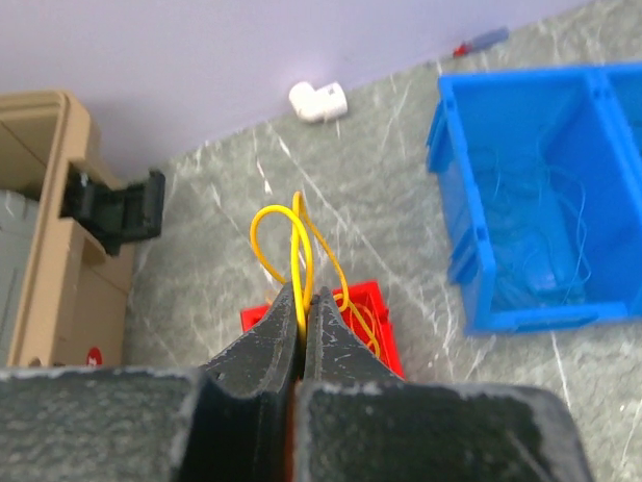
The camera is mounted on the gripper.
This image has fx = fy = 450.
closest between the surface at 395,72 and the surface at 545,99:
The surface at 545,99
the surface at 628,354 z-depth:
0.427 meters
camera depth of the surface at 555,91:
0.444 meters
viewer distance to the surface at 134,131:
0.502 meters
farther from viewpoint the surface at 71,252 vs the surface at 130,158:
The surface at 130,158
